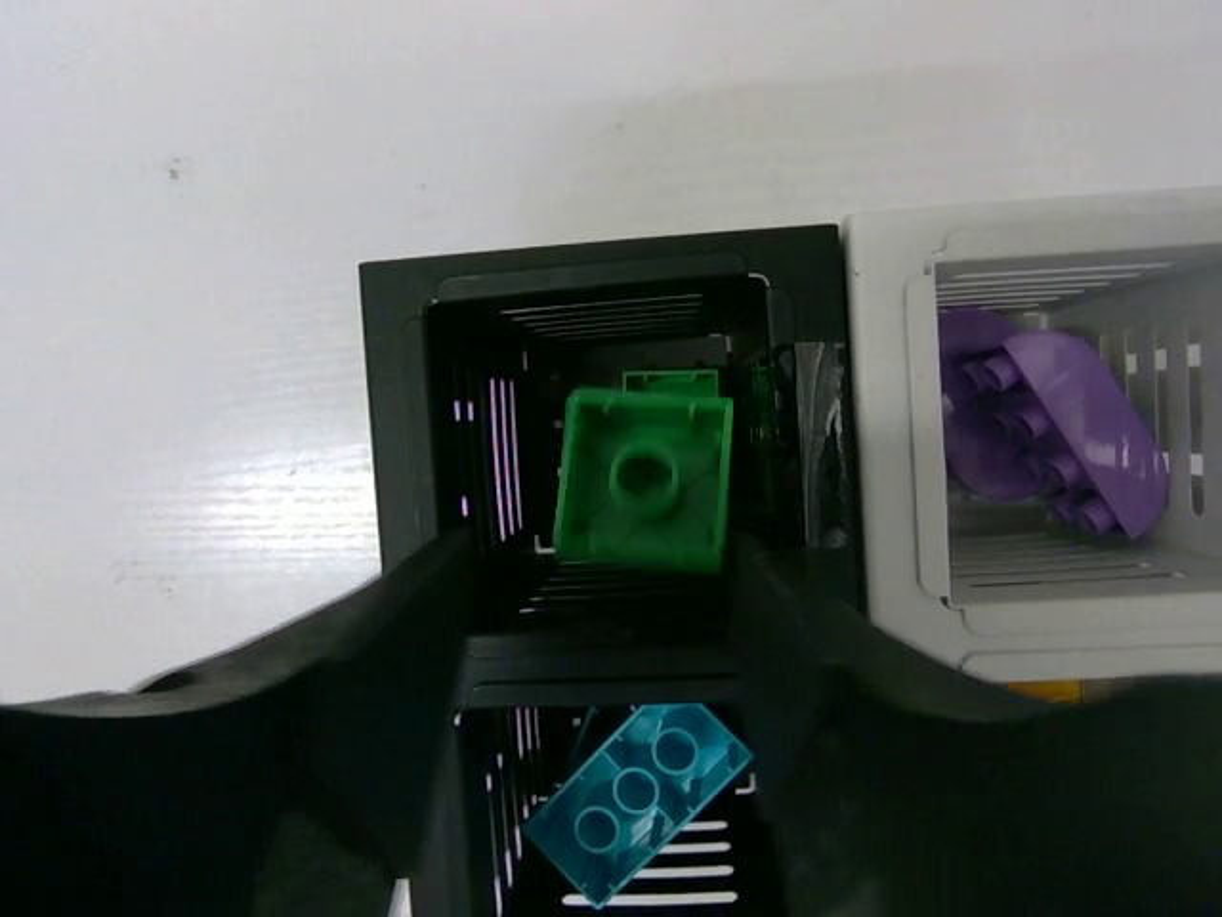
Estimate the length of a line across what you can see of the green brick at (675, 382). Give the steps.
True size ≈ 3.1 cm
Edge pixels: (623, 382), (716, 382)
Apparent size = 716 - 623 = 93 px
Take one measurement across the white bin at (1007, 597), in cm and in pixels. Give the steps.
True size ≈ 10.1 cm
Edge pixels: (1033, 202), (1056, 677)
Apparent size = √((1056 - 1033)² + (677 - 202)²) = 476 px
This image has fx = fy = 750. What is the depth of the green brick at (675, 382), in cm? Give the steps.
Depth = focal length × true size / apparent size = 750 × 3.1 / 93 = 25.0 cm
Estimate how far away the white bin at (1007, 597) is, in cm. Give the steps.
Depth = focal length × true size / apparent size = 750 × 10.1 / 476 = 15.9 cm
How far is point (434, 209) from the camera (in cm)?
29.5
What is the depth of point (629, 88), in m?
0.288
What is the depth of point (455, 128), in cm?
29.3
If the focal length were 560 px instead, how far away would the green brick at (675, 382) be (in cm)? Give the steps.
Depth = focal length × true size / apparent size = 560 × 3.1 / 93 = 18.7 cm
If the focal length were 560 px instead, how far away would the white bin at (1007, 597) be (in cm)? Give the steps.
Depth = focal length × true size / apparent size = 560 × 10.1 / 476 = 11.9 cm
